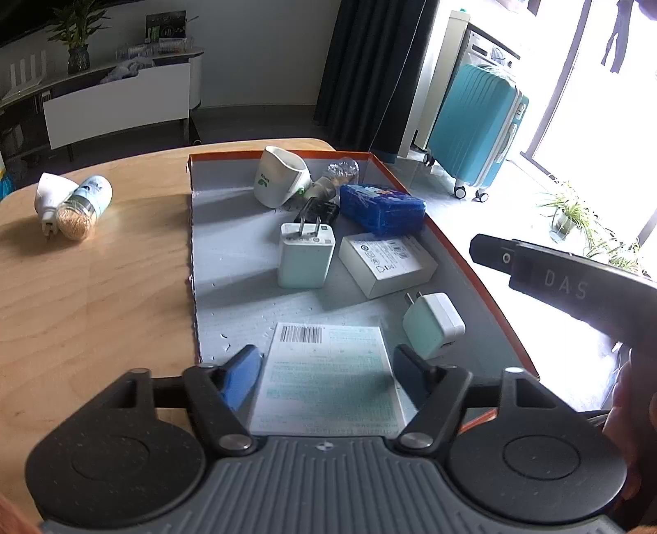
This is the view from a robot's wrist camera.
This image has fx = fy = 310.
Q: Range to the flat white box @ x=386, y=263? Don't use digits.
A: Twenty-four centimetres
Q: Is the toothpick jar @ x=84, y=208 more distant from the camera than 40 centimetres?
A: No
Q: Would the light wooden table @ x=95, y=279 be more than 30 centimetres from the camera in this shot?
A: No
Q: how far past the surface at x=96, y=322 is the blue block @ x=382, y=208, depth-wise
Don't use digits.
A: Seven centimetres
